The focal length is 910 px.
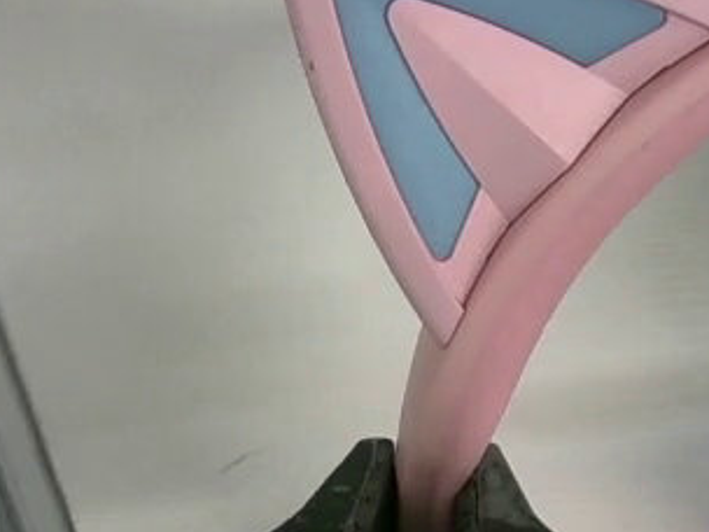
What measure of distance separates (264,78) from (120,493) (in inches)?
5.13

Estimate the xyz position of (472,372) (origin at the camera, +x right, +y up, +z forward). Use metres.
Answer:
(0.015, -0.013, 0.112)

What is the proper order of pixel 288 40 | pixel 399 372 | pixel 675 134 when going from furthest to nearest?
pixel 399 372, pixel 288 40, pixel 675 134

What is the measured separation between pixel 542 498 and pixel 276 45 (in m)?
0.148

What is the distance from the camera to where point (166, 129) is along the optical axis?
0.799 ft

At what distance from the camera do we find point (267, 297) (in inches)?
10.01

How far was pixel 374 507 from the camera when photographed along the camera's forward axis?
0.112m

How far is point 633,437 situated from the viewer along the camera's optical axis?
257 millimetres

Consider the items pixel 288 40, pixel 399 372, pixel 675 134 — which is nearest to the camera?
pixel 675 134

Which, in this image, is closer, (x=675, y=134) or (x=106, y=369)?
(x=675, y=134)

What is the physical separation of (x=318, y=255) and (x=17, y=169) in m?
0.080

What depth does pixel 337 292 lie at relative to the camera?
0.252 metres

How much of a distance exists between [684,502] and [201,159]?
17.1 cm

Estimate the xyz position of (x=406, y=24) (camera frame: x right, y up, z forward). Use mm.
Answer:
(6, 27, 104)

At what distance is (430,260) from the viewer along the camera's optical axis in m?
0.110

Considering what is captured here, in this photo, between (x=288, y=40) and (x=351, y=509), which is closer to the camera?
(x=351, y=509)

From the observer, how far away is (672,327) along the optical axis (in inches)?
9.73

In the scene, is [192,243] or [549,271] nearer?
[549,271]

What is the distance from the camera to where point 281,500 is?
0.894 feet

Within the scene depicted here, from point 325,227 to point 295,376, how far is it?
0.045 m

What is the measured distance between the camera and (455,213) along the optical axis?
0.108m

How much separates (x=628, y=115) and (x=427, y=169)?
0.024m

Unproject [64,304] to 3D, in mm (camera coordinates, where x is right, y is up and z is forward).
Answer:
(-79, -11, 260)
